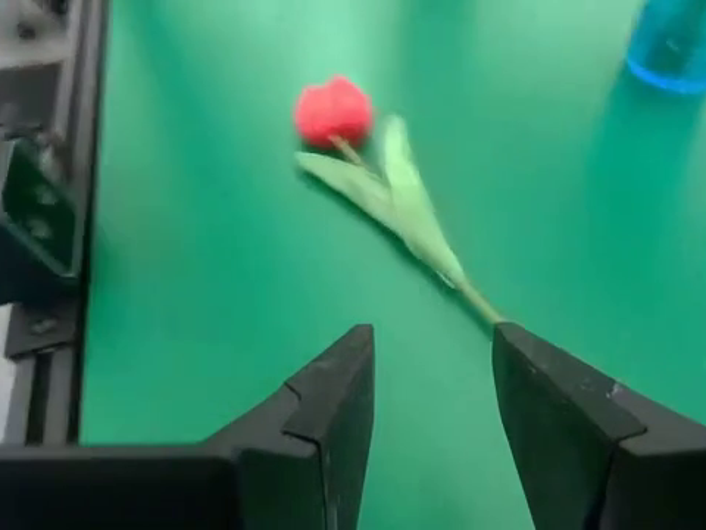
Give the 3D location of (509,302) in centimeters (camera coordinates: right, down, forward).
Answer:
(6.5, 1.5, 19.1)

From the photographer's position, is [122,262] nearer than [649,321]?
No

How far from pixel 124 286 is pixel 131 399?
5.3 centimetres

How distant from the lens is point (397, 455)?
16.0cm

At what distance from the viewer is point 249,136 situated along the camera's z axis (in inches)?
10.55

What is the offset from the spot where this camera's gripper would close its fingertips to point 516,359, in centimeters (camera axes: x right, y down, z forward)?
(1.1, 0.0, -1.9)

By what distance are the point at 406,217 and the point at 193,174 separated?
4.55 inches

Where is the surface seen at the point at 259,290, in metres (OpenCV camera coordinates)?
(-0.039, 0.011, 0.205)

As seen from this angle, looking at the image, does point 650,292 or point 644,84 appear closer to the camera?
point 650,292

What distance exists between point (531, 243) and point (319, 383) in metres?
0.162

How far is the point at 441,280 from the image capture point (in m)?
0.200

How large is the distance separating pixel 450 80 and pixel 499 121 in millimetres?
48

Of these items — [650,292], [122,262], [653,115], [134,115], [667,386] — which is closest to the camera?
[667,386]

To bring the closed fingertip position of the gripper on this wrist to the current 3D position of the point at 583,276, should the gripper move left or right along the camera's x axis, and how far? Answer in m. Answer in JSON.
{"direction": "right", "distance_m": 0.079}

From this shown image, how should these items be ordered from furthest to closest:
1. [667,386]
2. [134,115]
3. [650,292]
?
[134,115] > [650,292] > [667,386]

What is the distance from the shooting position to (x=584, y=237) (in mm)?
208

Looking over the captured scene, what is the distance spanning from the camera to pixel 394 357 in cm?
18.1

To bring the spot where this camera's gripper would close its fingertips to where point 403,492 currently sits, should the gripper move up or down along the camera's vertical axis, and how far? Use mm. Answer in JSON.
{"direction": "down", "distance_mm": 56}

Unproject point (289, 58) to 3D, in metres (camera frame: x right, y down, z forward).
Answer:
(-0.041, -0.135, 0.315)

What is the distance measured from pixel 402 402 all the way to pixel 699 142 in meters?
0.218

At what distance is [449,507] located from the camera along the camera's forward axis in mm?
149

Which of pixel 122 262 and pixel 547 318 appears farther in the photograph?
pixel 122 262

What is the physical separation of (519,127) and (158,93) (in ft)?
0.713

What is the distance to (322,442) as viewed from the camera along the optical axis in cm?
5.7

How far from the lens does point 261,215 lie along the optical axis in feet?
0.757

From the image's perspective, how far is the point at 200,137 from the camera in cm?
27.0

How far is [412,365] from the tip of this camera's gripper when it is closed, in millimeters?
73
